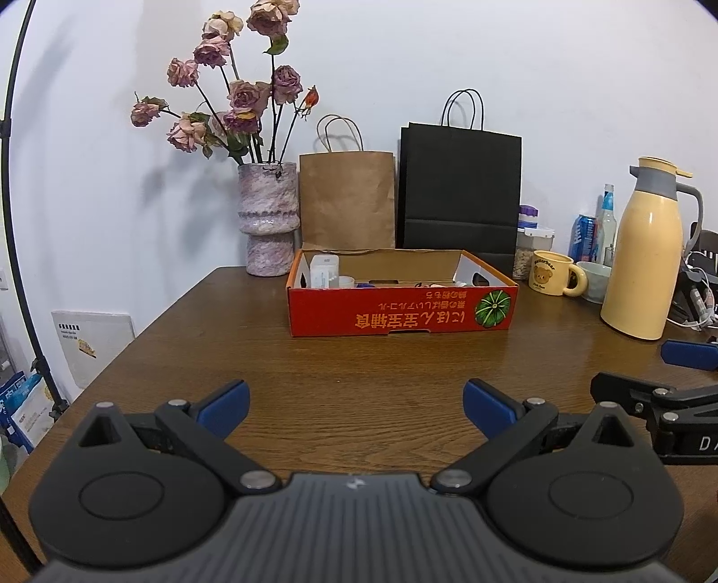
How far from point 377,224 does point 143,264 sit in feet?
2.13

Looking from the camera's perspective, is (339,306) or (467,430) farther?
(339,306)

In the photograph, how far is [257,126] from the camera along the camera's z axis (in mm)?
534

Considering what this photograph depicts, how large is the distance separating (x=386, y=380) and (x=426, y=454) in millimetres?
113

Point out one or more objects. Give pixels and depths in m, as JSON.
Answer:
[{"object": "black paper bag", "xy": [460, 193], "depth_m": 0.638}, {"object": "wooden table", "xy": [359, 363], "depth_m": 0.390}, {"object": "yellow mug", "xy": [554, 278], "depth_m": 0.612}, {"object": "brown paper bag", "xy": [347, 200], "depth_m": 0.688}, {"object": "white container", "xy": [324, 270], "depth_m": 0.481}, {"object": "shallow red cardboard box", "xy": [402, 312], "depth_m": 0.443}]

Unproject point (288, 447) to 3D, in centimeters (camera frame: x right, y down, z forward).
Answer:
(-5.8, 12.5, 26.1)

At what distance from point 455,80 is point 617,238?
50.4 centimetres

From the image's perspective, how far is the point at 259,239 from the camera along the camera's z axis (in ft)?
2.19

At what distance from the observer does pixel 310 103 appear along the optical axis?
0.47 metres

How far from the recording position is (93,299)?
0.83 m

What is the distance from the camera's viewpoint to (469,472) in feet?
0.20

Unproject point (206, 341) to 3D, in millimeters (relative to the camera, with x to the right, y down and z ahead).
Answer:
(-207, 58, 425)

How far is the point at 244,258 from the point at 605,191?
98.3 centimetres

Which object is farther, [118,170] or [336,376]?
[118,170]

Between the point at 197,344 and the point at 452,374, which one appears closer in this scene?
the point at 452,374

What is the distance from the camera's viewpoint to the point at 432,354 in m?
0.41

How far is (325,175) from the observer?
2.240 feet

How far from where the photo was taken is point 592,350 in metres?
0.41
